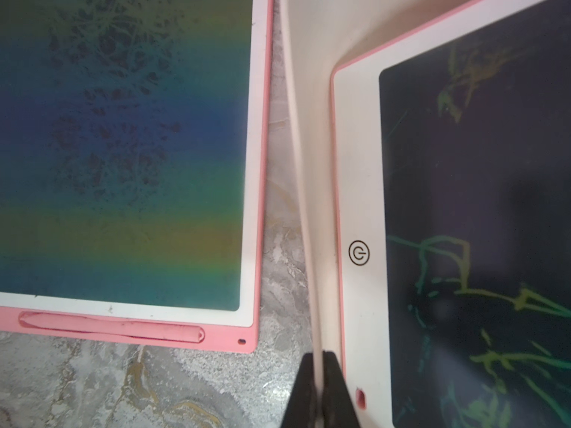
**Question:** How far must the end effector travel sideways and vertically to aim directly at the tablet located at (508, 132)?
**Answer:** right 71mm, then up 73mm

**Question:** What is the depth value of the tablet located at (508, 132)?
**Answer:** 95mm

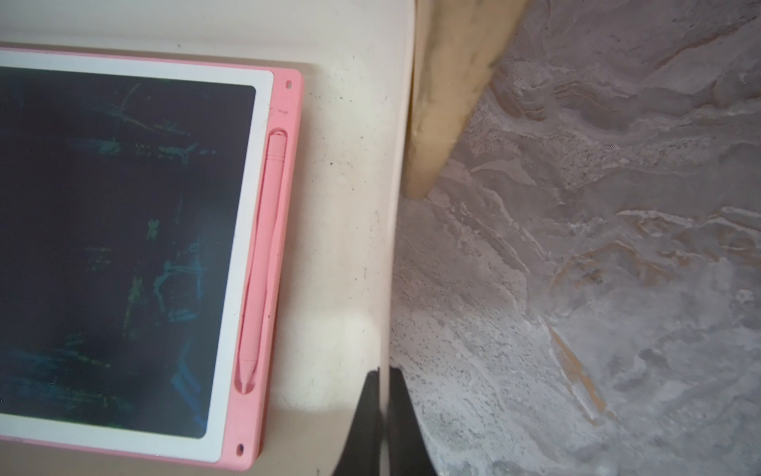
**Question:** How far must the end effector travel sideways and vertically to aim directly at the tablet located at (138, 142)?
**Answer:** left 122mm, then up 66mm

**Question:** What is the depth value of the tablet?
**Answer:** 133mm

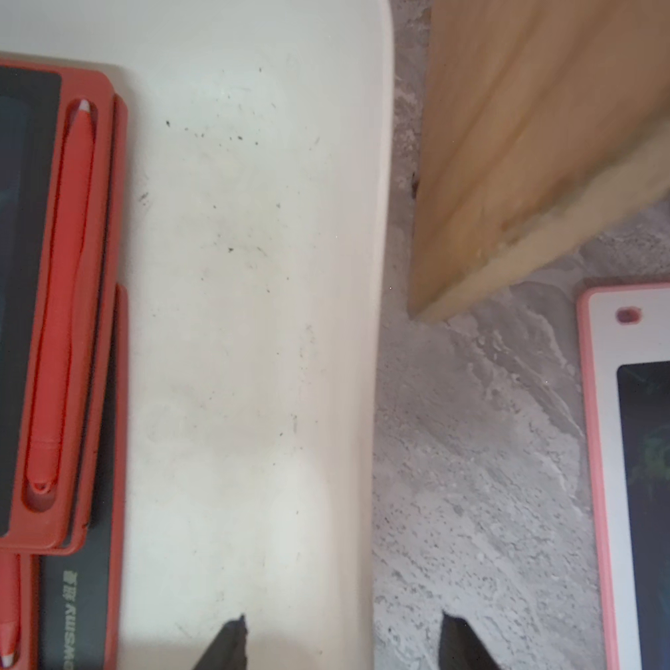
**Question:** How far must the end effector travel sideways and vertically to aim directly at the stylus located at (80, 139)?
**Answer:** left 85mm, then up 91mm

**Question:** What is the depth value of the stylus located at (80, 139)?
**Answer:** 144mm

